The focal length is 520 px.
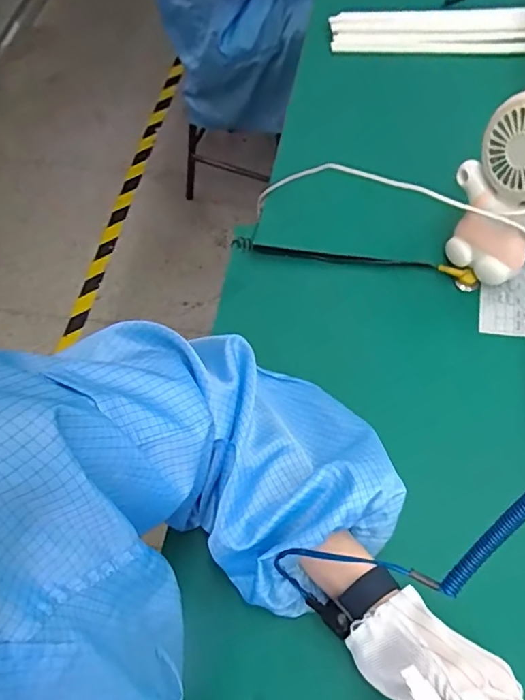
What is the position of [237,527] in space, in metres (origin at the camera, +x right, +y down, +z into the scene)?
(-0.017, 0.126, 0.351)

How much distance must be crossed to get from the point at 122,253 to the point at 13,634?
65.23 inches

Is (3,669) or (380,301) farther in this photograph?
(380,301)

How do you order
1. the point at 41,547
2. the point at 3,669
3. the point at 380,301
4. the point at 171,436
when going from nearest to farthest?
1. the point at 3,669
2. the point at 41,547
3. the point at 171,436
4. the point at 380,301

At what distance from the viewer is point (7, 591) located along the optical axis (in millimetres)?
185

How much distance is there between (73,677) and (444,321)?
450 millimetres

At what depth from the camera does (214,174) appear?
1.779m

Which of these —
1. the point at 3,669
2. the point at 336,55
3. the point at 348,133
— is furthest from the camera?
the point at 348,133

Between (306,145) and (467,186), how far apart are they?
486 mm

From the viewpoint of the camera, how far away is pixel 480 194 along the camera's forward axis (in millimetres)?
526

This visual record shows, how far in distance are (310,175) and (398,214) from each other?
105mm

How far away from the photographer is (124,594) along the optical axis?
26.5cm

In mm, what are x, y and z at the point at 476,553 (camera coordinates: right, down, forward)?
(114, 109, 260)

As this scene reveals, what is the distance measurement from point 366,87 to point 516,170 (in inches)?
18.64

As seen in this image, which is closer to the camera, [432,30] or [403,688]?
[403,688]

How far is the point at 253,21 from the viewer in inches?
53.06

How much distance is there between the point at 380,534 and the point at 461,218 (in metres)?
0.330

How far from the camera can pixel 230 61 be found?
1.414 meters

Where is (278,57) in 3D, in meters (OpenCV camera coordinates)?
(0.043, -0.687, 1.424)

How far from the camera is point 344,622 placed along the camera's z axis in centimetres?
32.7

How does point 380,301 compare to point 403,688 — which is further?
point 380,301

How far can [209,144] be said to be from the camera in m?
1.993

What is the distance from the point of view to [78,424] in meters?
0.231
